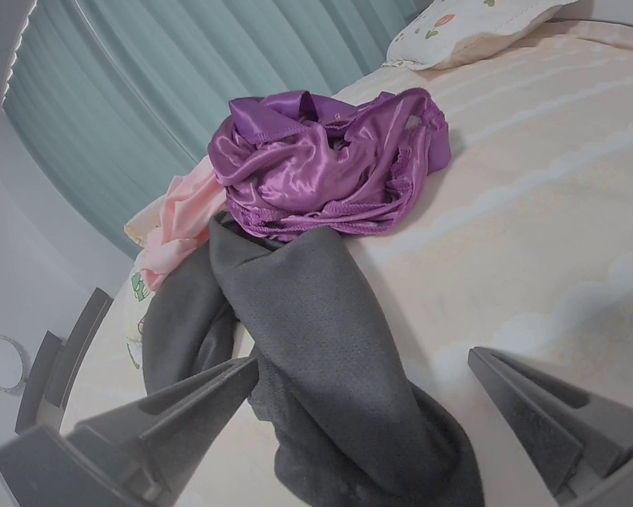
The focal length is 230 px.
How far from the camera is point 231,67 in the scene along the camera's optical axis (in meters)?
1.06

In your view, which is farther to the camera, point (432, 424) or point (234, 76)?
point (234, 76)

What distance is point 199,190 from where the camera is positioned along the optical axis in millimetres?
214

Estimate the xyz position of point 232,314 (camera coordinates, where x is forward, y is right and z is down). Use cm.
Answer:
(17.9, -6.7, 4.8)

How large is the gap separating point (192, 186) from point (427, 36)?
51.8 cm

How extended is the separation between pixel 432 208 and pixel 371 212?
0.04 m

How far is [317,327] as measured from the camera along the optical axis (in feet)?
0.32

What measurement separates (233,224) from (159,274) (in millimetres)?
77

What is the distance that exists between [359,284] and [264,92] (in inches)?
57.21

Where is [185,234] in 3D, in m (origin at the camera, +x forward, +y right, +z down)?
(0.204, -0.122, -0.017)

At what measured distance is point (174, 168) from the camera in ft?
5.07

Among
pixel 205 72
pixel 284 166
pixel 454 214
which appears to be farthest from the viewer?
pixel 205 72

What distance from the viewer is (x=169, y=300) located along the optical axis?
174mm

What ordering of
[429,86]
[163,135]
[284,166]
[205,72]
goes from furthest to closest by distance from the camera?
1. [163,135]
2. [205,72]
3. [429,86]
4. [284,166]

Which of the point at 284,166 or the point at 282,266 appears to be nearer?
the point at 282,266

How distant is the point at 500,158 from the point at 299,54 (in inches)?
53.29

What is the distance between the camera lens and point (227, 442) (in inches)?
4.64

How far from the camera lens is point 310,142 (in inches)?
5.77

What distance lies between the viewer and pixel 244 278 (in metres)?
0.13

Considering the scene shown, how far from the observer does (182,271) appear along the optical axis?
7.33 inches

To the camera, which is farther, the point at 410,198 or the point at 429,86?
the point at 429,86

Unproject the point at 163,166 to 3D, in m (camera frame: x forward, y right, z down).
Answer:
(1.539, -1.172, -0.630)

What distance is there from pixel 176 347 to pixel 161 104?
1734 millimetres
